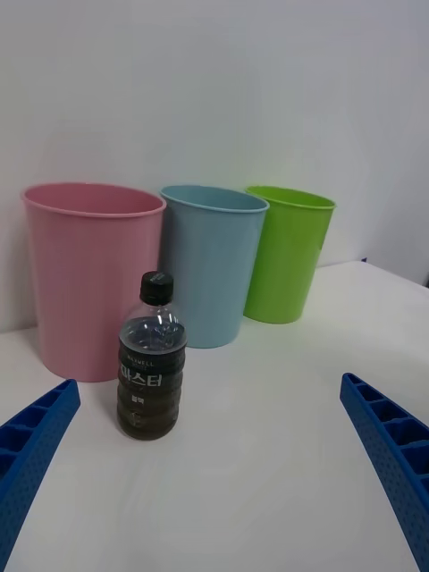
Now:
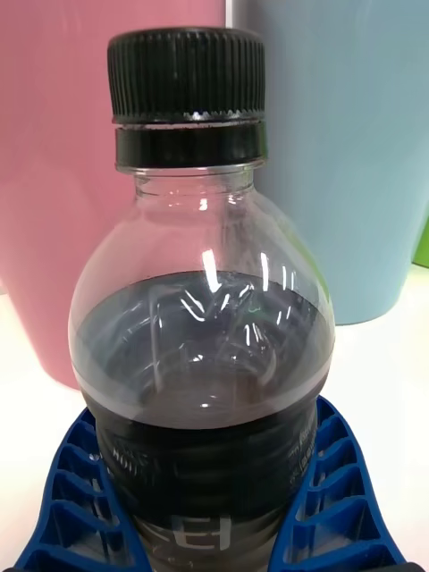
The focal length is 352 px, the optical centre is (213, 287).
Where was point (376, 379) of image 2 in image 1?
[222, 370]
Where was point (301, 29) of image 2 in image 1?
[190, 226]
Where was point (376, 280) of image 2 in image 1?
[223, 324]
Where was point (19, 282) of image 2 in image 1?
[62, 324]
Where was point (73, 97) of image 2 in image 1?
[113, 259]
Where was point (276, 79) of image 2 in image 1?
[179, 239]
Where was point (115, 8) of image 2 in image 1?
[132, 236]
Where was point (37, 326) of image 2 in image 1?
[63, 346]
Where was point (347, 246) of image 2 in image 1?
[209, 309]
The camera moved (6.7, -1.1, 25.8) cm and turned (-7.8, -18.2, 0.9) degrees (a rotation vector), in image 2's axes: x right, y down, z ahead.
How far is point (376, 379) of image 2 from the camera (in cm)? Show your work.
In image 1: (222, 370)
Lens distortion: small
With the camera's turn undone = (222, 370) rotated by (7.8, 18.2, -0.9) degrees = (338, 323)
Parallax in y = 323 - 379 = -56 px
Pixels from centre = 323 - 287 = 36 px
Depth = (focal length × move down - pixels from centre × move ahead) / parallax = (352 × (-1.1) - 36 × 25.8) / (-56) = (-387.2 - 928.8) / (-56) = -1316 / (-56) = 23.5 cm
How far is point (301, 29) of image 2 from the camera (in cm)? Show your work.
In image 1: (190, 226)
Lens distortion: small
With the camera's turn undone = (190, 226) rotated by (7.8, 18.2, -0.9) degrees = (304, 171)
Parallax in y = 171 - 29 = 142 px
Pixels from centre = 171 - 287 = -116 px
Depth = (focal length × move down - pixels from centre × move ahead) / parallax = (352 × (-1.1) - (-116) × 25.8) / 142 = (-387.2 - (-2992.8)) / 142 = 2605.6 / 142 = 18.3 cm
